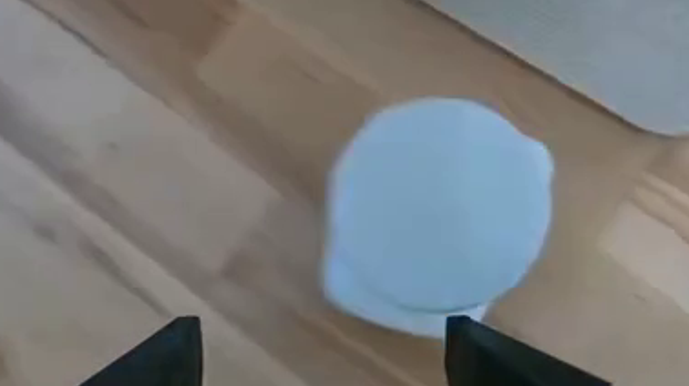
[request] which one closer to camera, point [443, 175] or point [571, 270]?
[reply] Point [443, 175]
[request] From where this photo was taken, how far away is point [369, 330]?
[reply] Approx. 7.4 inches
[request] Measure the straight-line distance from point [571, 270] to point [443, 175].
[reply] Approx. 3.8 inches
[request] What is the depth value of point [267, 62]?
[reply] Approx. 8.1 inches
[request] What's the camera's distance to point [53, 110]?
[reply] Approx. 8.0 inches
